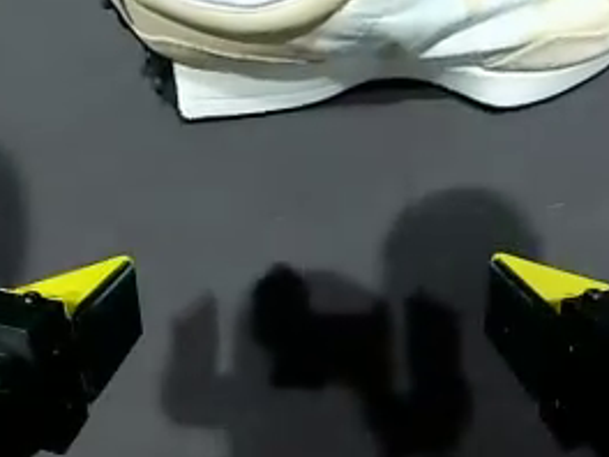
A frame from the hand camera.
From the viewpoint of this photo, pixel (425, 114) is 0.225 m away.
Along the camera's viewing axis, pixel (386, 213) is 0.222 m out.
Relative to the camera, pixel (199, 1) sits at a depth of 0.155 m.
